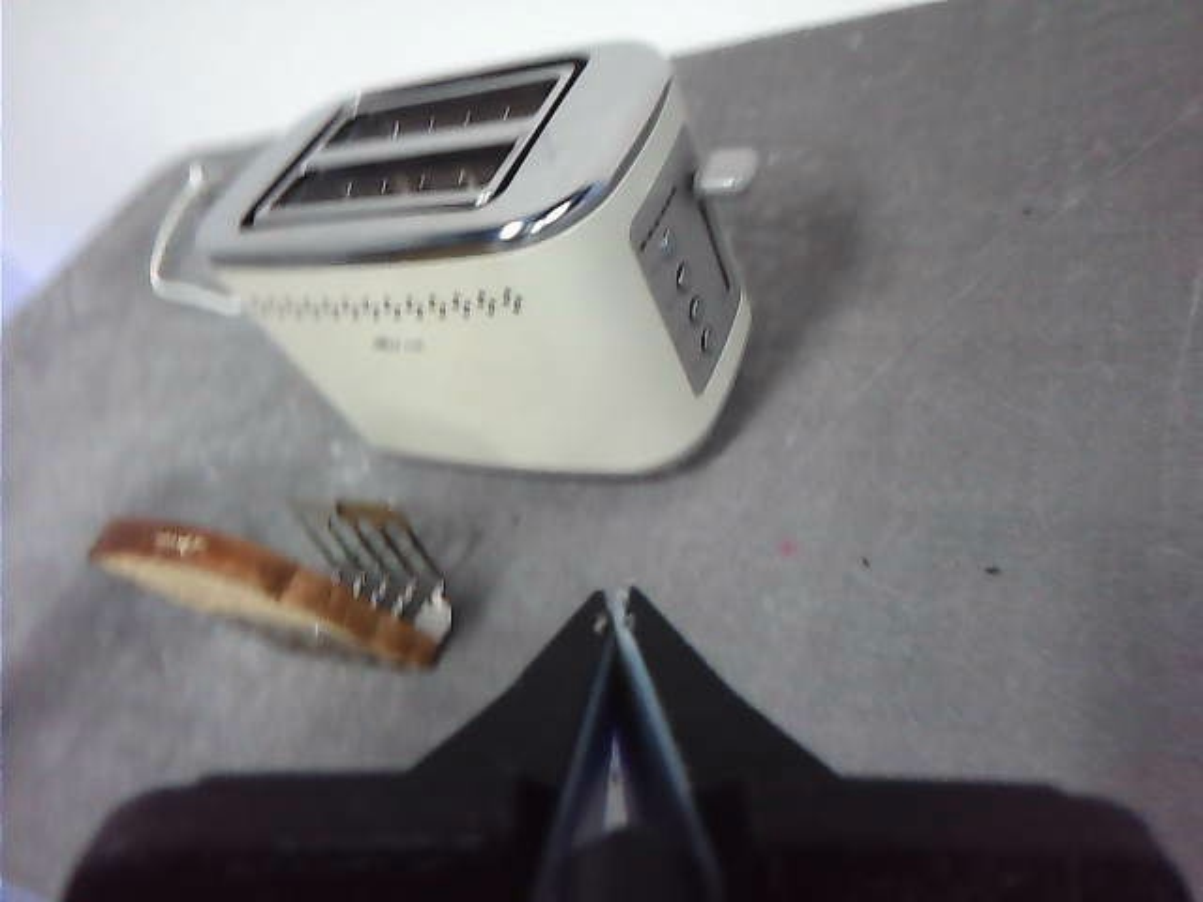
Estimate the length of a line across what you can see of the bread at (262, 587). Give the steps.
Physical size ≈ 16.7 cm
Opposite edges: (97, 540), (440, 638)
Size in the image = √((440 − 97)² + (638 − 540)²) = 357 px
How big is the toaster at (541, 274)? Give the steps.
Physical size ≈ 24.7 cm
Opposite edges: (264, 329), (723, 239)
Size in the image = √((723 − 264)² + (329 − 239)²) = 468 px
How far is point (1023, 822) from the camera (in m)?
0.06
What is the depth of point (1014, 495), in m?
0.39
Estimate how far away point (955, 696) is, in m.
0.34
